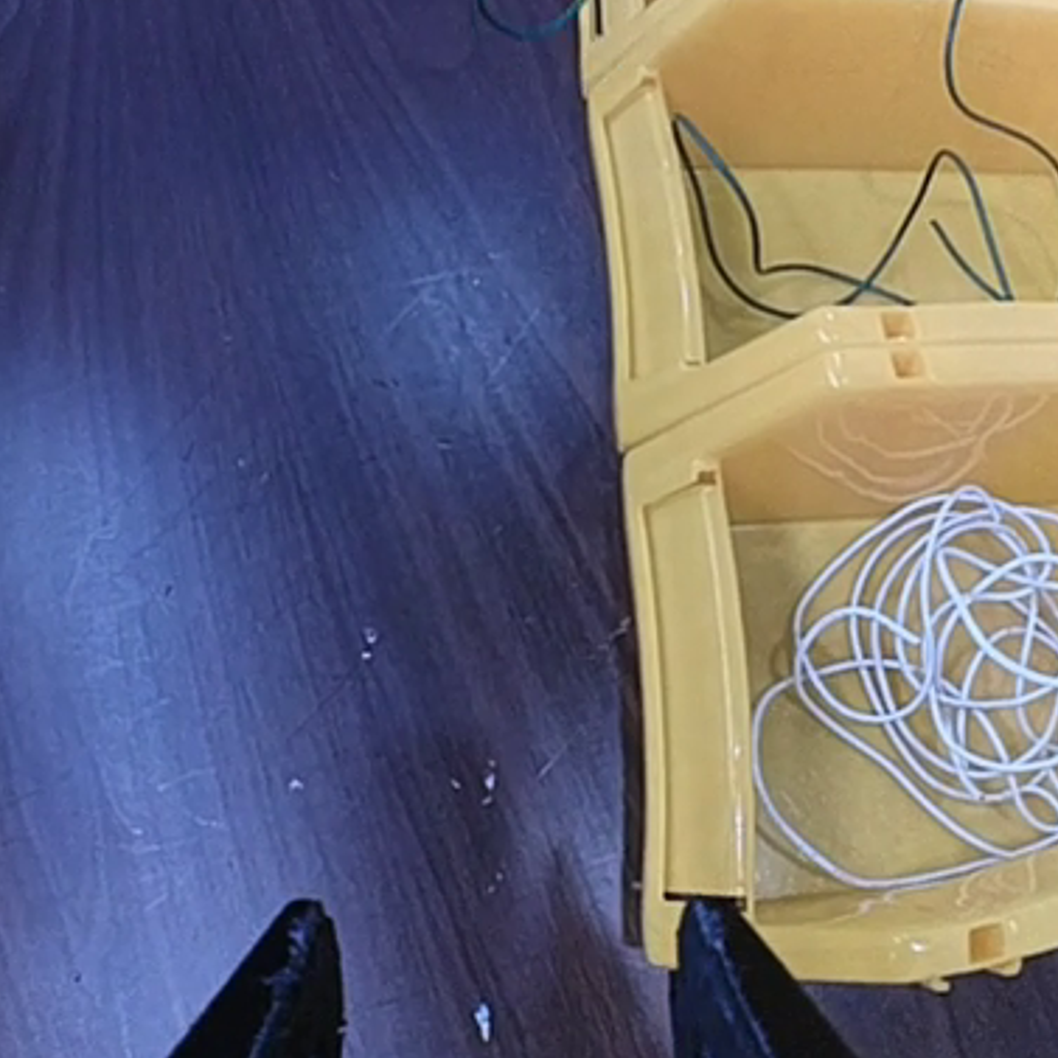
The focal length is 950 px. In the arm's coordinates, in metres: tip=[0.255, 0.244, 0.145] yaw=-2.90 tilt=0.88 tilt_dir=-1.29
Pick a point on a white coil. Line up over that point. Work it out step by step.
White coil: pixel (992, 672)
Going straight down, the gripper lands at: (535, 912)
Offset right in the image ≈ 0.122 m
Offset up in the image ≈ 0.050 m
Image right, in the arm's axes = (cos(yaw), sin(yaw)) = (cos(-2.90), sin(-2.90)) = (-0.971, -0.239)
Image up, in the arm's axes = (-sin(yaw), cos(yaw)) = (0.239, -0.971)
Move = offset right × image right + offset up × image up = 0.122 × (-0.971, -0.239) + 0.050 × (0.239, -0.971) = (-0.107, -0.078) m
New position = tip + move = (0.255, 0.244) + (-0.107, -0.078) = (0.148, 0.166) m
Distance to move = √((-0.107)² + (-0.078)²) = 0.132 m
Lined up before moving (within 0.02 m)? 0.132 ≥ 0.02, so no
